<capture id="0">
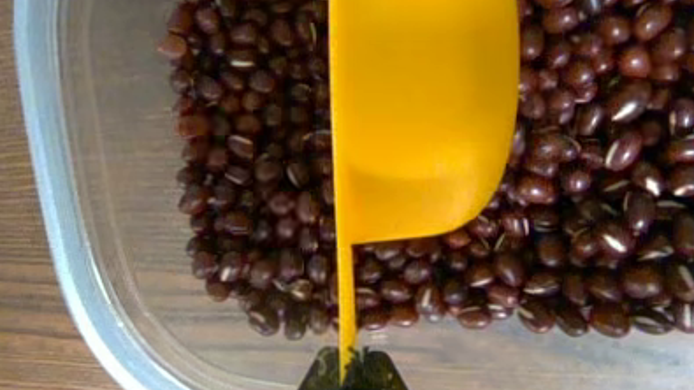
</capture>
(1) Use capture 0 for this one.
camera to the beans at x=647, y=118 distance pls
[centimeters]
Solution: 10.5 cm
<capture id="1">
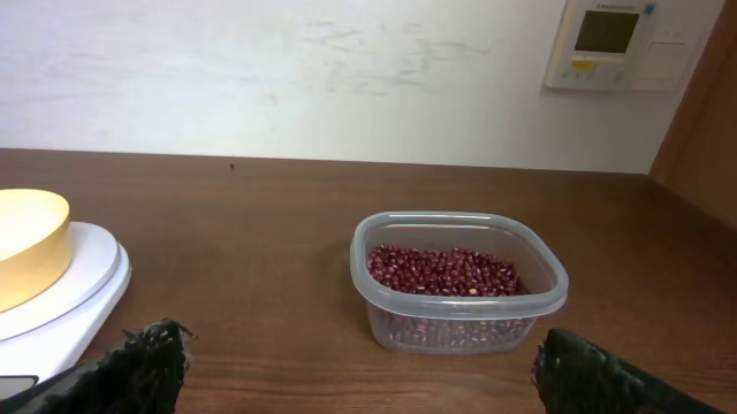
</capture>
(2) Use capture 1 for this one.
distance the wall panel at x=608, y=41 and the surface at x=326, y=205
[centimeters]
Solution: 47.9 cm
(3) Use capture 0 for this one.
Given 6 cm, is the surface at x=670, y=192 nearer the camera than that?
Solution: No
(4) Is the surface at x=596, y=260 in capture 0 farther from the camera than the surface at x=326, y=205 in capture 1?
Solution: No
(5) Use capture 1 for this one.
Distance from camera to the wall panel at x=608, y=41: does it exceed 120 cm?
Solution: No
